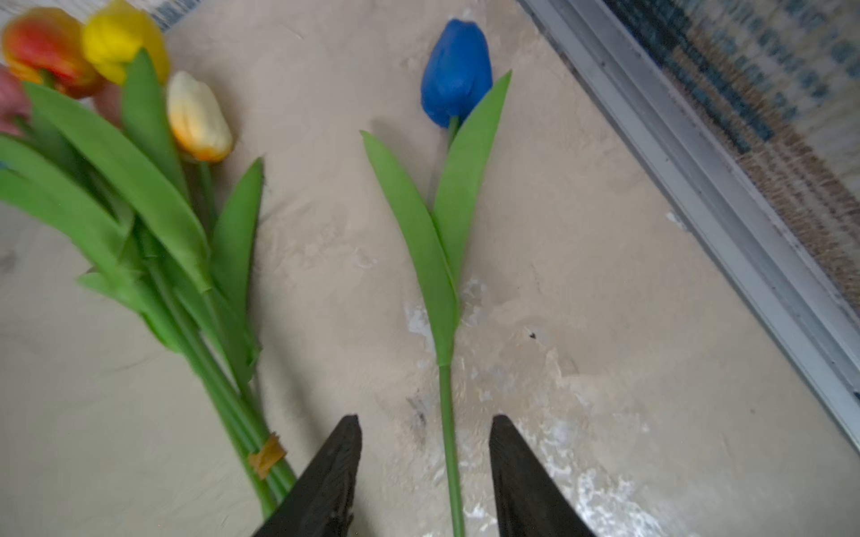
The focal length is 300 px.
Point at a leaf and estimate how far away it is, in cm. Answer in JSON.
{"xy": [398, 187], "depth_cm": 14.4}
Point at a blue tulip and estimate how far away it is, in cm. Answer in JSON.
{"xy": [458, 73], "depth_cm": 13.0}
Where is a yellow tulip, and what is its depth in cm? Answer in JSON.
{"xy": [121, 30], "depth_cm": 15.3}
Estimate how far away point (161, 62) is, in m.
0.164
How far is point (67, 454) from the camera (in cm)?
18.3
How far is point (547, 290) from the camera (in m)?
0.139
